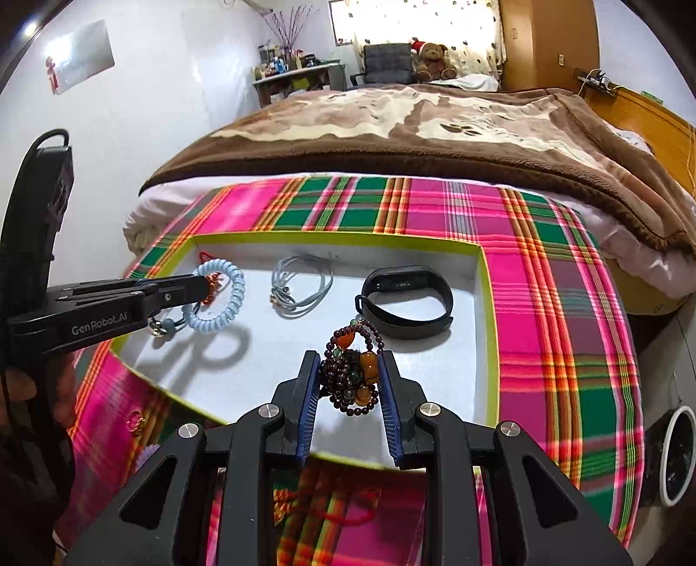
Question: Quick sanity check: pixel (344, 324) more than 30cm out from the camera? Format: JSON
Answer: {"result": false}

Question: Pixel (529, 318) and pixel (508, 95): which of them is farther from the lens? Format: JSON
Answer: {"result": "pixel (508, 95)"}

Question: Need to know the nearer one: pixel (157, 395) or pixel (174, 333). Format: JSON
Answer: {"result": "pixel (157, 395)"}

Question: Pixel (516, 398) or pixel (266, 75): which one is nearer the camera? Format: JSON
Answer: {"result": "pixel (516, 398)"}

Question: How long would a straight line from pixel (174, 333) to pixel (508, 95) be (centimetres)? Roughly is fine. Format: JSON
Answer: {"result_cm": 191}

